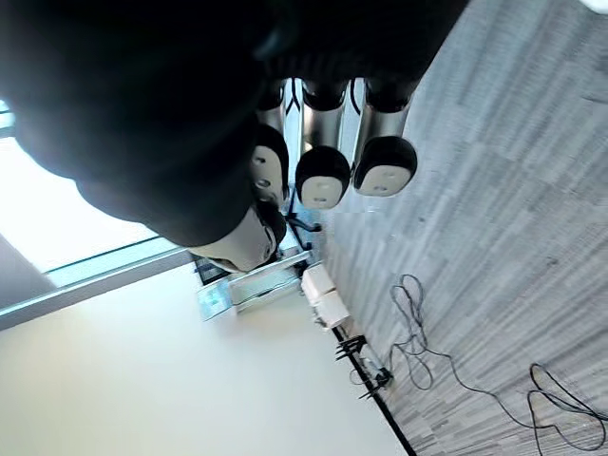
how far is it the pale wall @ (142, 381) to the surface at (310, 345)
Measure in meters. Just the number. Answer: 1.438
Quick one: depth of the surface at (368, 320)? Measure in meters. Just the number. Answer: 2.084
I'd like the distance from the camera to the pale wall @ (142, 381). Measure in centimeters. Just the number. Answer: 238.6
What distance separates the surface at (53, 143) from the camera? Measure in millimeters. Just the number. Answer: 89
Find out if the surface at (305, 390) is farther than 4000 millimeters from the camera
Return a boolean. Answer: False
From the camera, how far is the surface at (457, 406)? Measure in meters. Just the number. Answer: 1.474
